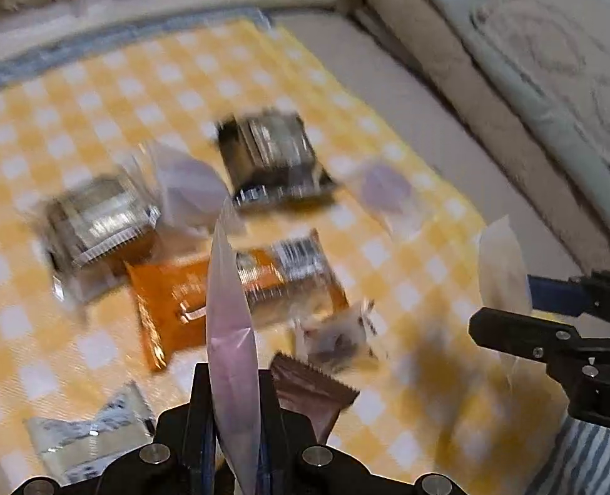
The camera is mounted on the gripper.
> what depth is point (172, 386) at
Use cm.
17.2 centimetres.
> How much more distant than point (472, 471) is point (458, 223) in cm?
10.2 centimetres.
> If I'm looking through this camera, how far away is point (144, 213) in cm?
17.9 centimetres.
